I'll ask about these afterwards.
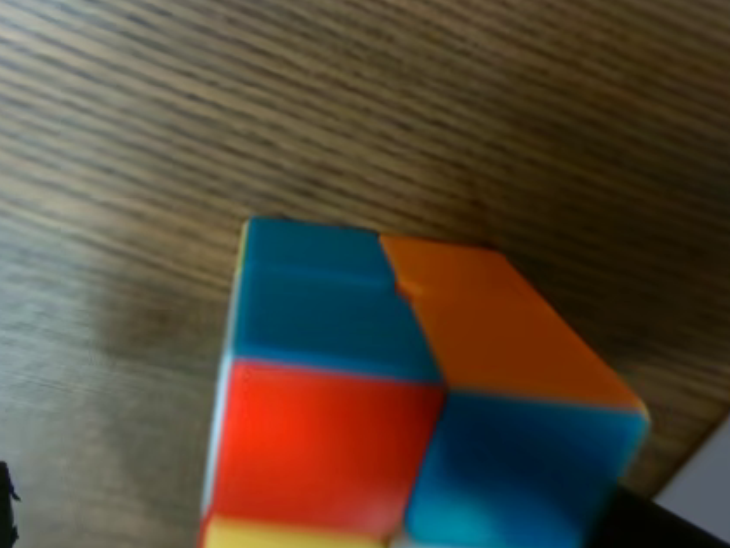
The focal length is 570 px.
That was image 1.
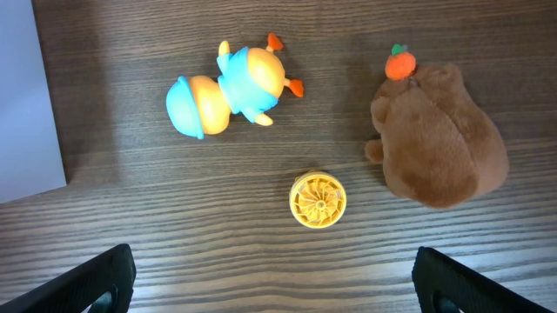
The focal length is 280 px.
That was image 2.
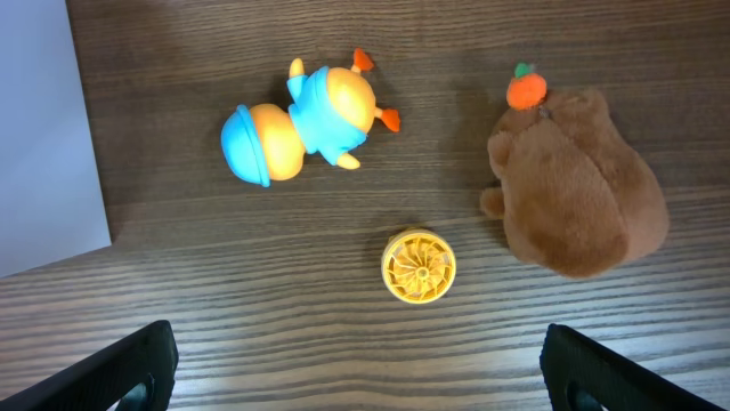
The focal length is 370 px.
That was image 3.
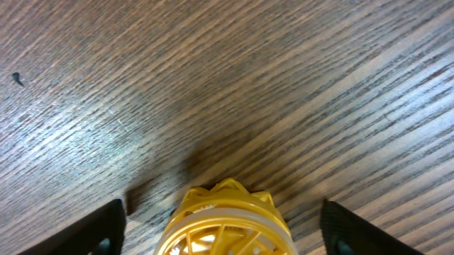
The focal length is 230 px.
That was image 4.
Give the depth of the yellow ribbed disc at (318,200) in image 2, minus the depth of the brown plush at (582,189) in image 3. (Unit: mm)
63 millimetres.

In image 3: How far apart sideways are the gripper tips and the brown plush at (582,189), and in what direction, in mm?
Right: 112 millimetres.

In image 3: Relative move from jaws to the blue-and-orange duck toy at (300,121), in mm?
Left: 39 millimetres, up: 22 millimetres, forward: 160 millimetres.

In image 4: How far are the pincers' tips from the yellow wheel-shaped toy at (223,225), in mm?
23 millimetres.

